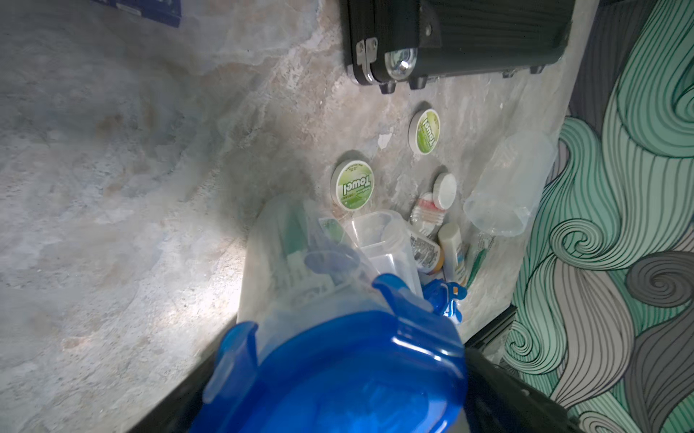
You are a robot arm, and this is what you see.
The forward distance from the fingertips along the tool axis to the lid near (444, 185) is 9.4 in.
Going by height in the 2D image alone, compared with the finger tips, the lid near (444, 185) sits higher.
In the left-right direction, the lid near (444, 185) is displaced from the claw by 5.3 in right.
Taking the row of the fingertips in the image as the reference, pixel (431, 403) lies below it.
